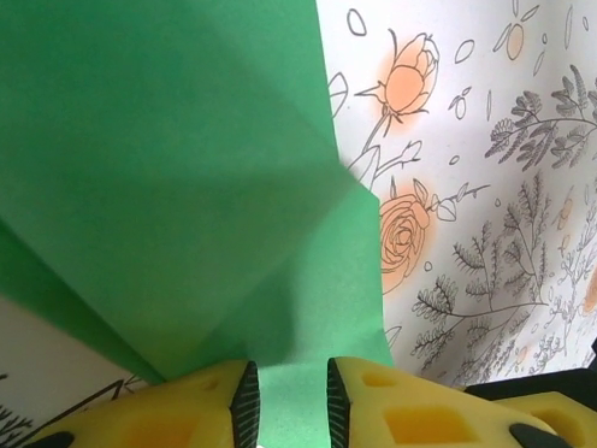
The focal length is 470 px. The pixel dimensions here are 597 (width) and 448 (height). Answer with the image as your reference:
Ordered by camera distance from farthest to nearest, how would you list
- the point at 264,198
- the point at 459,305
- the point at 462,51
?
the point at 459,305 → the point at 462,51 → the point at 264,198

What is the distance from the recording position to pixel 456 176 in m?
0.128

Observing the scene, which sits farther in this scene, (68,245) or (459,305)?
(459,305)

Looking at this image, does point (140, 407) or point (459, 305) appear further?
point (459, 305)

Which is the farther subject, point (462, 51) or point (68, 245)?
point (462, 51)

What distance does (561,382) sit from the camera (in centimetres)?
13.2

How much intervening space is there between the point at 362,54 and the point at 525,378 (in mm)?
103

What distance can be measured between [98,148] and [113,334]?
0.029 meters

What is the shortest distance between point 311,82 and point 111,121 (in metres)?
0.036

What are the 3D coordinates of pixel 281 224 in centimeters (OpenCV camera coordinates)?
(-0.3, 0.0, 8.7)

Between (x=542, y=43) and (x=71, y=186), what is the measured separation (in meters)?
0.137

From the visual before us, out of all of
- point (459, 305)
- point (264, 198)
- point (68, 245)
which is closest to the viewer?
point (68, 245)

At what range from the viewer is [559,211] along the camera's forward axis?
19.3cm

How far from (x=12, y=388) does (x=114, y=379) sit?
0.049ft

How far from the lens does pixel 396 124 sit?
0.103 m

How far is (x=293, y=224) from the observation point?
0.290ft

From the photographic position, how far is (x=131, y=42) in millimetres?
59

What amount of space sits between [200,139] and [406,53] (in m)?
0.052

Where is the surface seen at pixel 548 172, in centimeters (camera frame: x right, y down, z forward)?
(9.1, -1.9, 17.2)

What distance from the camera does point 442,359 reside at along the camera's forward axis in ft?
0.521

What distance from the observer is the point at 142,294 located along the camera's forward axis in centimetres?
7.2

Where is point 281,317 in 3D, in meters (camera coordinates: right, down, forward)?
(-0.004, 0.019, 0.095)

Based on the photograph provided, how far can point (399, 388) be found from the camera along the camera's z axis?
76 millimetres
